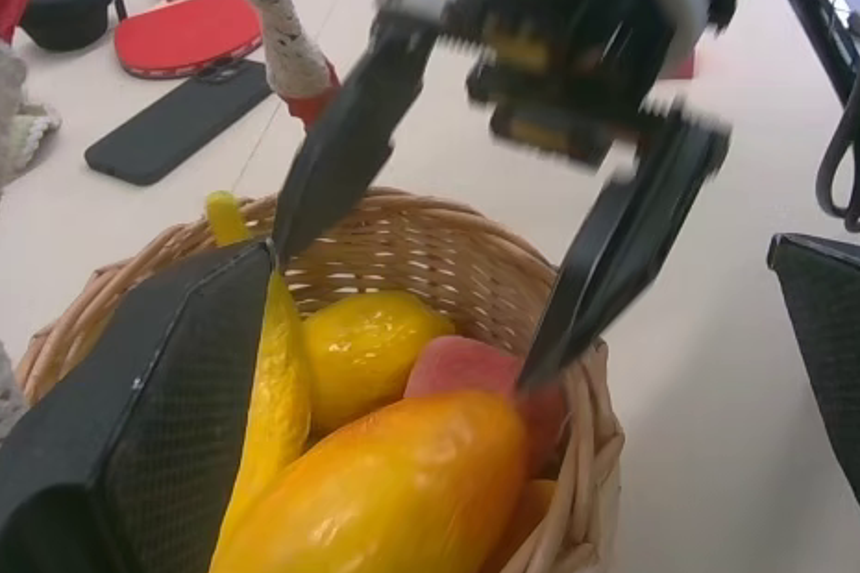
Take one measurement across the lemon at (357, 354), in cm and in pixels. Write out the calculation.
Actual size ≈ 5.6 cm
Edges: (311, 377), (441, 315)
Size in the image = sqrt((441 - 311)^2 + (377 - 315)^2) = 144 px
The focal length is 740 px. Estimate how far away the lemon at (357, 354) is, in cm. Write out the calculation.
Depth = focal length * actual size / size in the image = 740 * 5.6 / 144 = 28.8 cm
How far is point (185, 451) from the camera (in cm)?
7.1
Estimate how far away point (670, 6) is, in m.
0.166
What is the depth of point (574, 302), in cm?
15.3
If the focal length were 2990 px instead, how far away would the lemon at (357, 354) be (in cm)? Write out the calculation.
Depth = focal length * actual size / size in the image = 2990 * 5.6 / 144 = 116.3 cm
